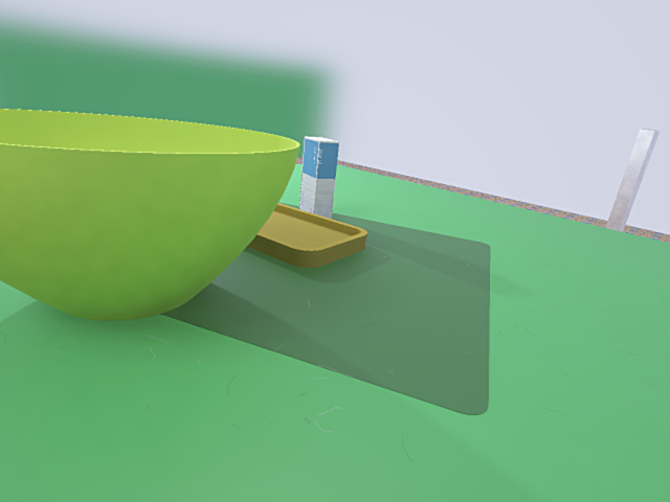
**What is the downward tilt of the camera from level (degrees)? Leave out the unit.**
20

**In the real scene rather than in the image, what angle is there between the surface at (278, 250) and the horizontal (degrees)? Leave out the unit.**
90

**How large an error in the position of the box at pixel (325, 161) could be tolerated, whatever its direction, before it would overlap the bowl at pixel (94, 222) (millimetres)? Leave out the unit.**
139

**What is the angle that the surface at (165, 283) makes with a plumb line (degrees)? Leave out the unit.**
37

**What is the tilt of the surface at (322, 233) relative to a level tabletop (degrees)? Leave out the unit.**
0

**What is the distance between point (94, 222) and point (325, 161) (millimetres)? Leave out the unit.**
337

